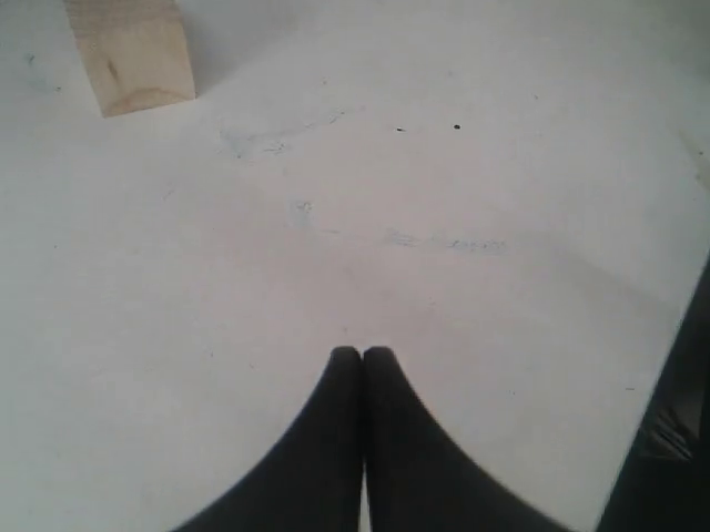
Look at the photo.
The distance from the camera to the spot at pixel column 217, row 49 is 42 centimetres.
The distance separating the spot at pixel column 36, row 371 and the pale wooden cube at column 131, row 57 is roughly 19 centimetres.
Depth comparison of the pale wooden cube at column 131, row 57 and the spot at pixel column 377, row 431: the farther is the pale wooden cube at column 131, row 57.
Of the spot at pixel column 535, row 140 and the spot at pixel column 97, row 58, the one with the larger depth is the spot at pixel column 535, row 140.
